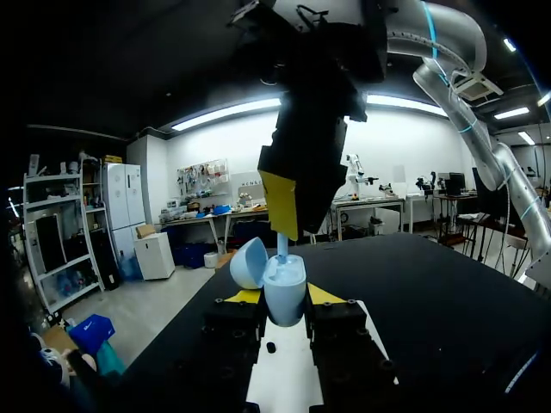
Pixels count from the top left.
[request] Tell me how far into the scene the thin earbud at pixel 281,247 sits, measured from the camera. Tell me briefly.
[reply] Around 0.12 m.
[request] Need depth of the spot at pixel 251,88 from the camera. Tell me briefly.
[reply] It's roughly 2.48 m from the lens.
[request] Find the depth of the spot at pixel 430,232. Tell me briefly.
[reply] About 2.70 m.
[request] So how far away from us is the spot at pixel 396,184 in this picture? Tell me briefly.
[reply] It's roughly 2.33 m from the lens.
[request] How far are the thin earbud at pixel 281,247 and the spot at pixel 225,206 from each other? Tell me briefly.
[reply] Roughly 2.95 m in a straight line.
[request] The spot at pixel 225,206 closer than 6 m to the lens? (Y/N)
[reply] Y
[request] What's the camera depth reading for the spot at pixel 212,169? Tell me briefly.
[reply] Depth: 3.06 m.
